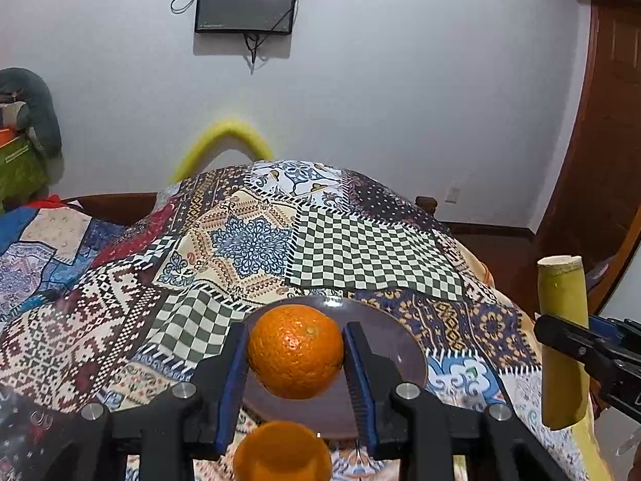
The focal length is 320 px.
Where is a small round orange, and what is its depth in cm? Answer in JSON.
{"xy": [295, 343], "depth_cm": 10.4}
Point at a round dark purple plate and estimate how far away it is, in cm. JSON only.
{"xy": [329, 414], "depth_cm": 23.4}
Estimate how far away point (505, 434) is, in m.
0.055
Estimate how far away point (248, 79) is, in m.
1.202
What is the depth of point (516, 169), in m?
1.614
